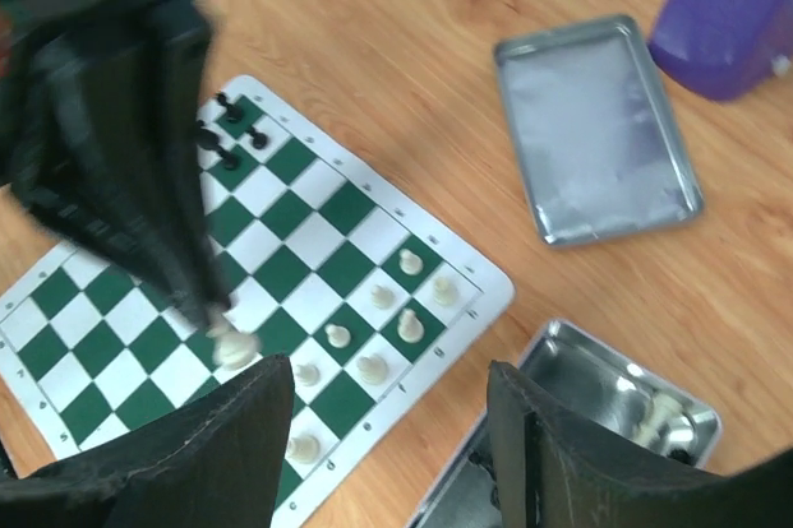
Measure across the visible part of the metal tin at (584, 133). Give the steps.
Actual size ≈ 12.2 cm
Endpoints: (515, 151), (672, 112)
Size in pixels = sqrt((672 - 515)^2 + (151 - 112)^2) = 162 px
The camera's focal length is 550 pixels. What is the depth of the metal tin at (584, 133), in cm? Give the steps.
Distance = focal length * actual size / size in pixels = 550 * 12.2 / 162 = 41.4 cm
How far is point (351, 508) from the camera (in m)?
0.373
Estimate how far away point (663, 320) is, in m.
0.376
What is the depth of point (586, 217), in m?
0.407
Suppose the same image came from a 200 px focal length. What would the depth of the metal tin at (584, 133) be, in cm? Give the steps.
Distance = focal length * actual size / size in pixels = 200 * 12.2 / 162 = 15.1 cm
